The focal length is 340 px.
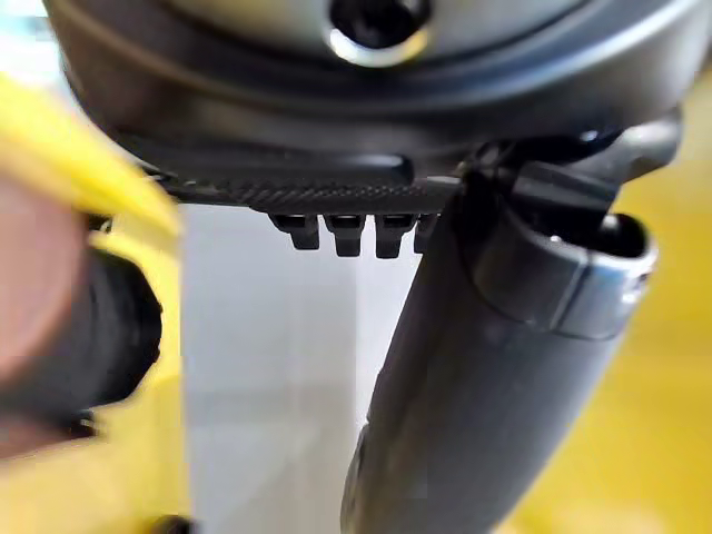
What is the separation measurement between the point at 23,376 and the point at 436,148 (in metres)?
0.249

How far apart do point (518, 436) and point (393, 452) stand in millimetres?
27

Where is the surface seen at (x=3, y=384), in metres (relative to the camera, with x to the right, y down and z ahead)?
(-0.191, 0.052, 0.173)

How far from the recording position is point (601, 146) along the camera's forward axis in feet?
0.177

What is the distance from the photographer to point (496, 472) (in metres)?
0.069

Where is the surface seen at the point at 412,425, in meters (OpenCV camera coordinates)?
(0.008, 0.030, 0.071)

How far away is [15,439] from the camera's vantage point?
17.5 cm

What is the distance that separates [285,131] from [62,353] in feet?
0.800

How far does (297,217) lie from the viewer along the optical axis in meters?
0.123

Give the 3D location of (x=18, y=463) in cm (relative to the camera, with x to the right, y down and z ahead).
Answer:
(-21.6, 11.0, 20.2)

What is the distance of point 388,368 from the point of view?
7.7 cm

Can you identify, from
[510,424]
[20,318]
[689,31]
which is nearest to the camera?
[689,31]

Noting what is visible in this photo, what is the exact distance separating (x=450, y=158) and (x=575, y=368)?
0.137 feet

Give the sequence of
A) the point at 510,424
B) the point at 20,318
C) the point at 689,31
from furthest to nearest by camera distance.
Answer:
the point at 20,318
the point at 510,424
the point at 689,31

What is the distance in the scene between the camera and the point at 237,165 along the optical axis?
6.1 centimetres

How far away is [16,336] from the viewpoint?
0.183 meters

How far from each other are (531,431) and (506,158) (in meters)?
0.049

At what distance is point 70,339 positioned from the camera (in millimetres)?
214

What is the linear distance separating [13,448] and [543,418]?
0.837 ft

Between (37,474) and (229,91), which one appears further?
(37,474)

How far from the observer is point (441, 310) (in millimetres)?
62

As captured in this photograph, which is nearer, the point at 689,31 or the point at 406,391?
the point at 689,31

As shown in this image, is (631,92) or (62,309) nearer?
(631,92)
